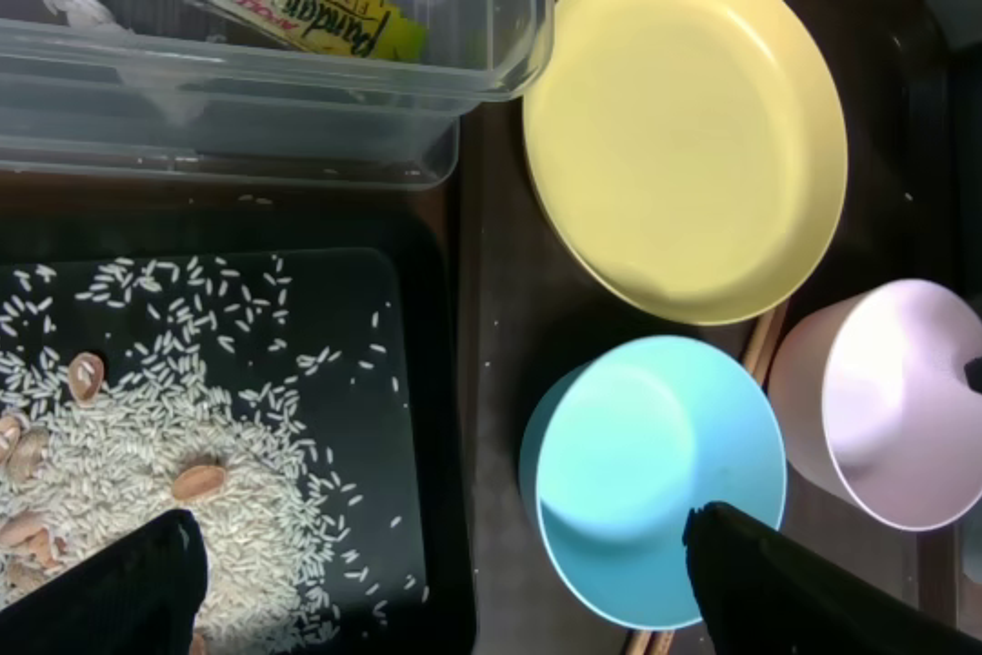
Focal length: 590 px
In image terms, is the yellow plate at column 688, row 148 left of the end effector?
no
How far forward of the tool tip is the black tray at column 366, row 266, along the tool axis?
About 17.3 centimetres.
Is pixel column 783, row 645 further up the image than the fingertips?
No.
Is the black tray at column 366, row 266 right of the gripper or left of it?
The answer is left.
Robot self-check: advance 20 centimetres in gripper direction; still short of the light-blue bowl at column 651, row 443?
no
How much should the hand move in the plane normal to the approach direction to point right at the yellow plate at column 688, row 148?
To line the gripper up with the yellow plate at column 688, row 148 in its own frame, it should move 12.9 centimetres right and 2.2 centimetres up.
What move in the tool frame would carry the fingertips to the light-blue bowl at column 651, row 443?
The TCP reaches the light-blue bowl at column 651, row 443 after a tool-frame translation of 10.4 centimetres right, 10.6 centimetres down and 16.5 centimetres forward.
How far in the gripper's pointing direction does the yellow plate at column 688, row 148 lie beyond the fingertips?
Approximately 24.5 centimetres.
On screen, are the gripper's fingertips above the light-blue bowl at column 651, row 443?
No.
